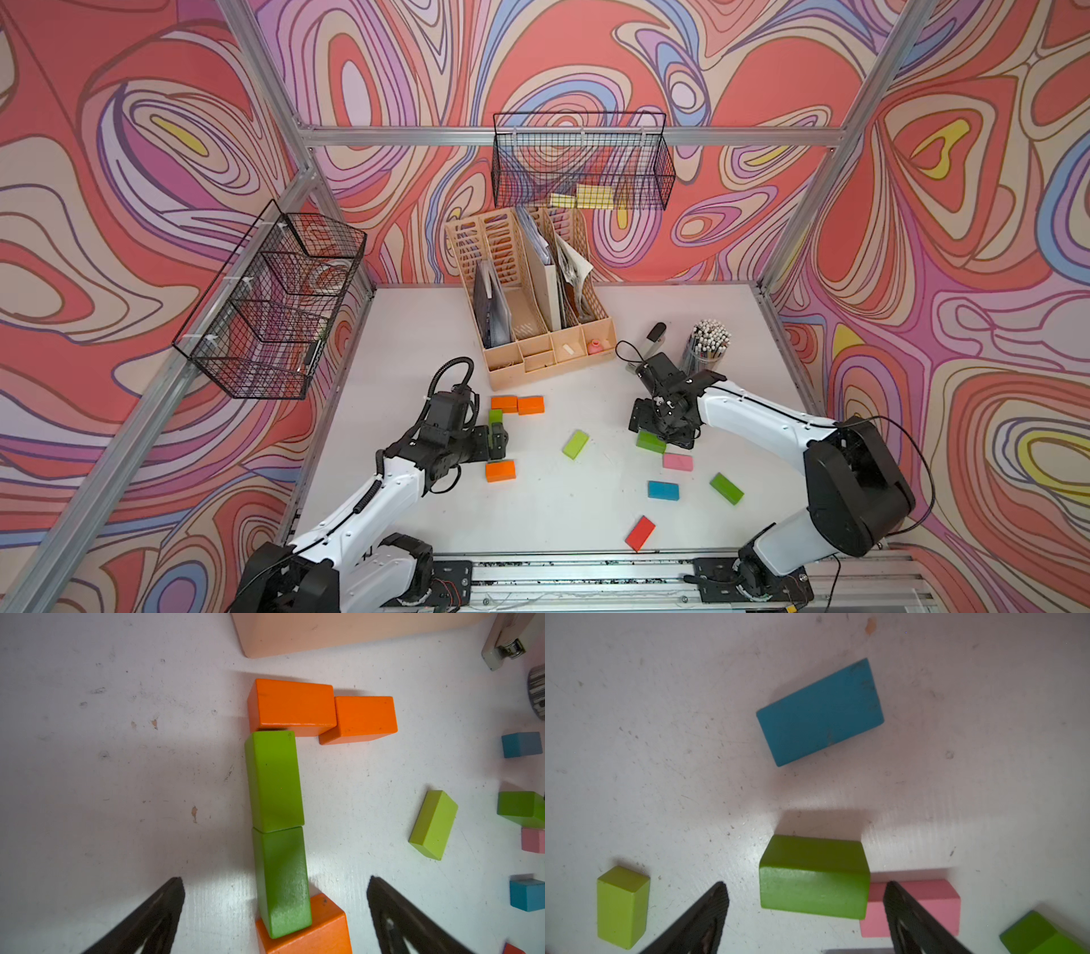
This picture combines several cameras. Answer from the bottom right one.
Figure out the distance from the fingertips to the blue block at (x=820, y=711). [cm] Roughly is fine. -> 8 cm
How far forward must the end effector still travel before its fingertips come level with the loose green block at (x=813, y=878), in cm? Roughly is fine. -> 1 cm
